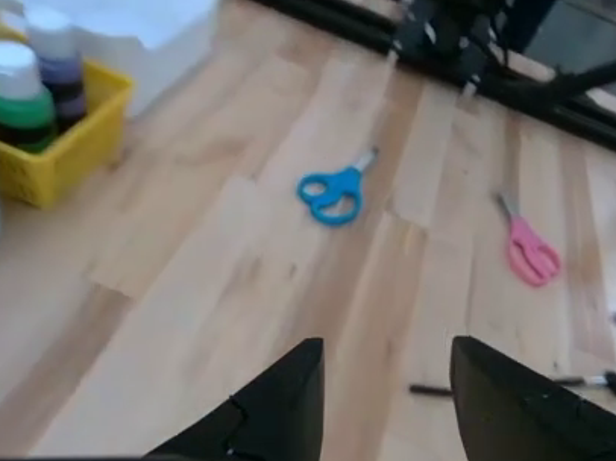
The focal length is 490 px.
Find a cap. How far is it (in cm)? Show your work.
Location: (8, 59)
Edge pixels: (4, 41), (16, 98)
Apparent size = sqrt((16 - 4)**2 + (98 - 41)**2) = 58 px
Actual size ~ 3.2 cm
Depth = focal length * actual size / apparent size = 490 * 3.2 / 58 = 27.0 cm
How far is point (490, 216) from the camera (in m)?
0.482
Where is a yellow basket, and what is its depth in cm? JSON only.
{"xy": [38, 178], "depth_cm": 30.7}
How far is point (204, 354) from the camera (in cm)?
30.5
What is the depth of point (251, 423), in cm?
6.6
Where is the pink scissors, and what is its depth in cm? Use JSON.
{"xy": [534, 258], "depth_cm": 45.5}
